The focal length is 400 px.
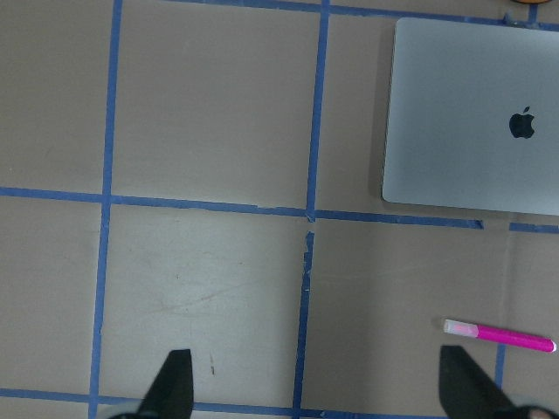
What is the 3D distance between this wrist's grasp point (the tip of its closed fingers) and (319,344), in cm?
33.8

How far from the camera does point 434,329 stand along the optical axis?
0.484 metres

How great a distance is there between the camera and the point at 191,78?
467 mm

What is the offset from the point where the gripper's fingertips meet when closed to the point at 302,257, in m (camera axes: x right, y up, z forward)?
(0.011, 0.000, 0.316)

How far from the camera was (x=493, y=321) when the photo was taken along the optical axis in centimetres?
48.5

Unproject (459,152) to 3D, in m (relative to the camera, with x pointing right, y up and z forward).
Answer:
(0.206, 0.066, 0.471)

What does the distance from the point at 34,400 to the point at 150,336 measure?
6.26 inches

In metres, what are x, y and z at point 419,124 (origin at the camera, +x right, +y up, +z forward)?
(0.159, 0.098, 0.470)

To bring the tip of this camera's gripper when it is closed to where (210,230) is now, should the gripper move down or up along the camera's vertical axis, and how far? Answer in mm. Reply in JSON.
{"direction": "up", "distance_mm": 33}

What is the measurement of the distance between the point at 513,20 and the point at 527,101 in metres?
0.098

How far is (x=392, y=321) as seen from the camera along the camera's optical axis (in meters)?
0.482

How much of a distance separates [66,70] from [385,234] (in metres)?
0.417

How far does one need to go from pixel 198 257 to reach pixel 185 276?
0.027m

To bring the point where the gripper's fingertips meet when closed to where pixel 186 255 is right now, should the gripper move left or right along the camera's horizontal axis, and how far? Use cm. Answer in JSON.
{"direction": "left", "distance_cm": 12.5}

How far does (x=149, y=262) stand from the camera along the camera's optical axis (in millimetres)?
474

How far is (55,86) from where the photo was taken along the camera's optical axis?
1.525 ft

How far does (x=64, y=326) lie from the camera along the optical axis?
475mm

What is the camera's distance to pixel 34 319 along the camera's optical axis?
473 millimetres

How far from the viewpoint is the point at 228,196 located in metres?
0.473

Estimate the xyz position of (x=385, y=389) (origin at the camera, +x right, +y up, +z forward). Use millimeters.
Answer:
(123, -218, 485)

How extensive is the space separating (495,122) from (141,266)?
17.62 inches

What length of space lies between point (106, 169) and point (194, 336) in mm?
220
